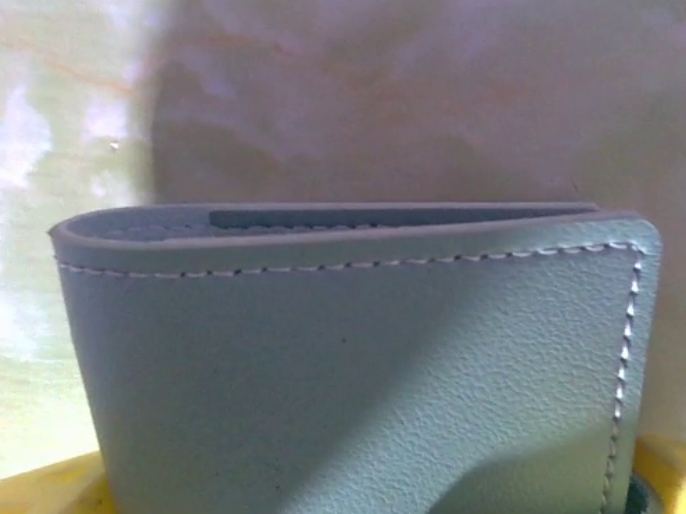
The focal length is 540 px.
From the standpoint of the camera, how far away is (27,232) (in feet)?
0.275

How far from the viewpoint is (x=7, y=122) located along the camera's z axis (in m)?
0.079

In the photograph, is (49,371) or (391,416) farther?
(49,371)

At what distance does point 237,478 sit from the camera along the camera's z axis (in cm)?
6.3

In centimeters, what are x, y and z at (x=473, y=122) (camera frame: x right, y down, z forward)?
(1.8, -1.9, 7.5)

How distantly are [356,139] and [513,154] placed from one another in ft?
0.073

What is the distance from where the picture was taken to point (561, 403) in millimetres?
61

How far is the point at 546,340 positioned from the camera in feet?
0.190

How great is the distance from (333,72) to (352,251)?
0.031 m

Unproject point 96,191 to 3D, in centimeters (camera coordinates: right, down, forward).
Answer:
(-3.6, -1.0, 8.1)

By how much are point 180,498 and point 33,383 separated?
4.3 centimetres

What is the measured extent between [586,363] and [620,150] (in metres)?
0.033

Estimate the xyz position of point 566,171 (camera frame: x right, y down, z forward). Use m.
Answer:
(0.032, -0.012, 0.076)

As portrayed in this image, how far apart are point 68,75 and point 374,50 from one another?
0.042 meters

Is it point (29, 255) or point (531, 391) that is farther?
point (29, 255)

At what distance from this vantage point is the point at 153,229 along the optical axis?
0.231 feet

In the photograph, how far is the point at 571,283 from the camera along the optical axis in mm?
56

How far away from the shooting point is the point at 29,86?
7.7 centimetres

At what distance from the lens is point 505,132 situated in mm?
75
